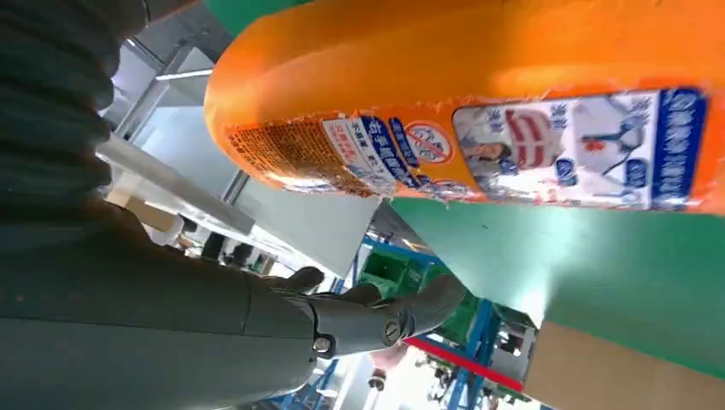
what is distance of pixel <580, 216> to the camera Estimated at 233 millimeters.
